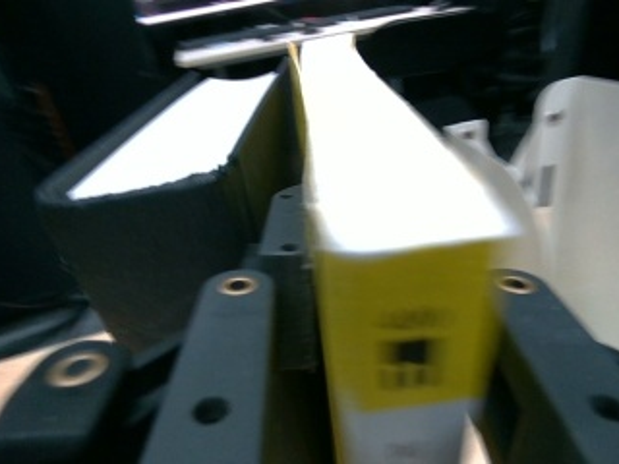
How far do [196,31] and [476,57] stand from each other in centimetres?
99.6

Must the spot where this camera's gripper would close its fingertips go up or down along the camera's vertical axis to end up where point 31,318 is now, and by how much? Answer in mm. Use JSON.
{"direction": "down", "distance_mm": 291}

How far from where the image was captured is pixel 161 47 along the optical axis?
4.687 feet

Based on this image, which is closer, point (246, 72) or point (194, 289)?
point (194, 289)

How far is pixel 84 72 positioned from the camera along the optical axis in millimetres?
1522

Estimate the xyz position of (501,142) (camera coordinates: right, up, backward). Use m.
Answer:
(0.924, 0.432, -1.979)

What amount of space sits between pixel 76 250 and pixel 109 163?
32 mm

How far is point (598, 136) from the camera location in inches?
9.45

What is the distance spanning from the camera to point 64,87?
160.1 cm

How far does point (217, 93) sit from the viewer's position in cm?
17.0

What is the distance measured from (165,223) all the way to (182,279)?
13 millimetres

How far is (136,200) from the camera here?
0.257 ft

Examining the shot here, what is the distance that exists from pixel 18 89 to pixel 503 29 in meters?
1.866

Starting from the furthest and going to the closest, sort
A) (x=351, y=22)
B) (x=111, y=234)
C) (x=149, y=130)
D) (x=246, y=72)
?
1. (x=246, y=72)
2. (x=351, y=22)
3. (x=149, y=130)
4. (x=111, y=234)

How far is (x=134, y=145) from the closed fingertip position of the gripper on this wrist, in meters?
0.068

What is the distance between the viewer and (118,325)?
0.304 ft

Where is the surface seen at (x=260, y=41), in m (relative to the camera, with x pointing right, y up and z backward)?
(-0.162, 0.630, -1.390)

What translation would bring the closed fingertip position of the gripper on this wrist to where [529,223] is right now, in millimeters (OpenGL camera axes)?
(93, 6, -88)

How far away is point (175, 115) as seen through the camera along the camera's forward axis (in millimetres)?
146

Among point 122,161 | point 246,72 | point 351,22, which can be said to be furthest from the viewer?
point 246,72

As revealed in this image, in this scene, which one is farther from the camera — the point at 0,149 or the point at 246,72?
the point at 246,72

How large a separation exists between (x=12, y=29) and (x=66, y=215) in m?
1.908

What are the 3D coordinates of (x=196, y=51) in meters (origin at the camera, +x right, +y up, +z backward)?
(-0.367, 0.589, -1.374)

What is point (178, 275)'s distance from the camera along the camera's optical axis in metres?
0.086

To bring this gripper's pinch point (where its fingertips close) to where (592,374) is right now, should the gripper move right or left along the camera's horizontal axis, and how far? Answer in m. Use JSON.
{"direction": "right", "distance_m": 0.023}

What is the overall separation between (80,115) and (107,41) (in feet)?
1.231

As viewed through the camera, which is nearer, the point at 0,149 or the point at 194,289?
the point at 194,289
